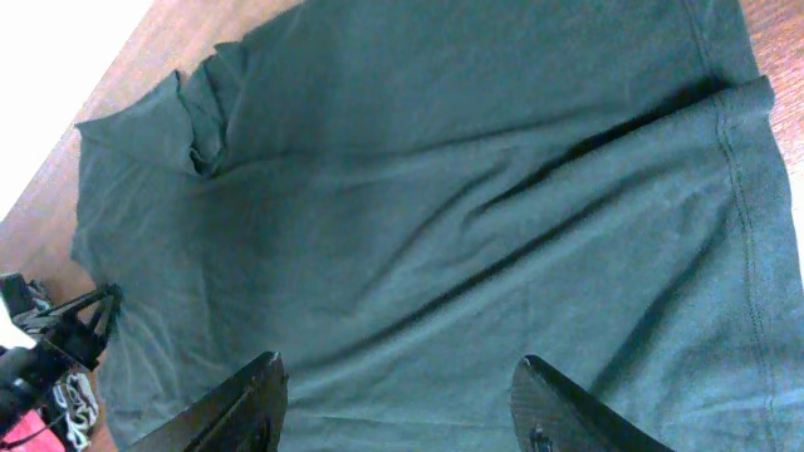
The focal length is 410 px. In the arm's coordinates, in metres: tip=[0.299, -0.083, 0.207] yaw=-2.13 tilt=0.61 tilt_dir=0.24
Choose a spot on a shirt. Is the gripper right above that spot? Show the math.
Shirt: at (439, 215)
Going straight down, the gripper lands at: (536, 270)
Offset right in the picture: about -0.076 m
Offset up in the picture: about 0.039 m
Picture right, in the arm's axes = (cos(yaw), sin(yaw)) = (cos(-2.13), sin(-2.13)) = (-0.531, -0.848)
Picture up, in the arm's axes = (-sin(yaw), cos(yaw)) = (0.848, -0.531)
Move = offset right * picture right + offset up * picture up = -0.076 * (-0.531, -0.848) + 0.039 * (0.848, -0.531) = (0.073, 0.044) m
Target = tip + move = (0.299, -0.083) + (0.073, 0.044) = (0.372, -0.039) m
Distance to move = sqrt(0.073^2 + 0.044^2) = 0.085 m
Lined up (within 0.02 m)? 0.085 >= 0.02, so no
